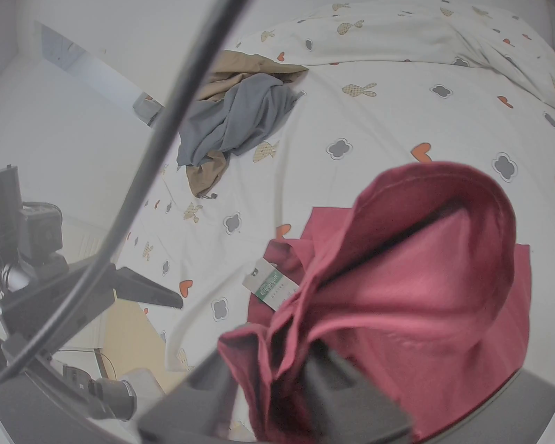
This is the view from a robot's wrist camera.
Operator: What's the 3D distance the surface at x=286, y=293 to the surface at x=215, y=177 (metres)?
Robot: The distance is about 0.35 meters.
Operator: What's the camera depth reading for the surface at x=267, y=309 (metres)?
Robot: Somewhere near 0.23 meters.
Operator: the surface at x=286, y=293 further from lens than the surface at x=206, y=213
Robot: nope
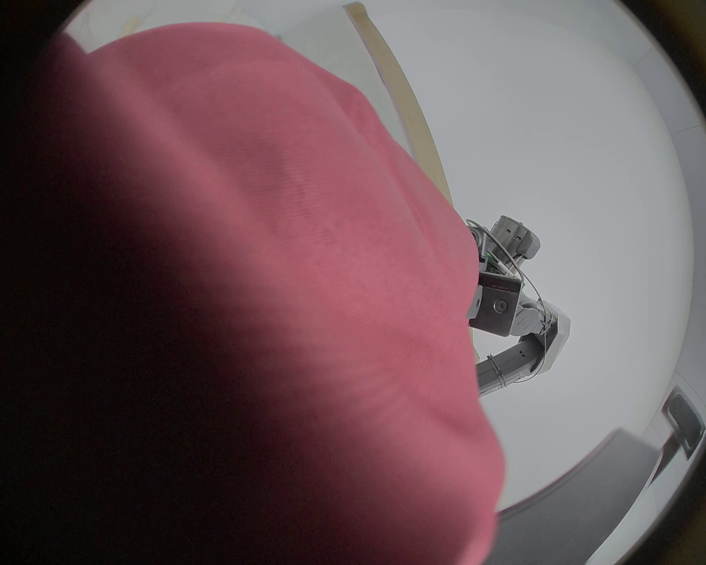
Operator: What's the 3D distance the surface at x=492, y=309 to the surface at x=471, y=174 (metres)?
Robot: The distance is about 0.57 meters.
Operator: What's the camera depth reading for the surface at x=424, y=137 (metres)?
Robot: Somewhere near 0.44 meters.
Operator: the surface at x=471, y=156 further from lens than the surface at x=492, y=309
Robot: yep
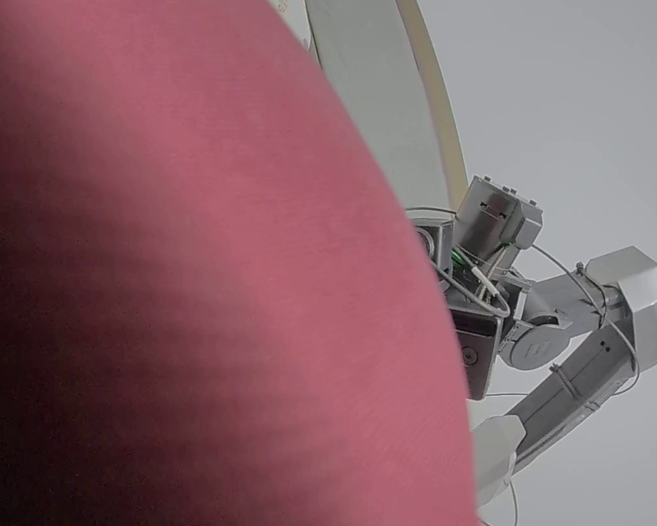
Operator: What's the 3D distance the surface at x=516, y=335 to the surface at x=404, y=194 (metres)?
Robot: The distance is about 0.80 meters.
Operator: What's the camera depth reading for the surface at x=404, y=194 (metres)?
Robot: Somewhere near 1.02 meters.
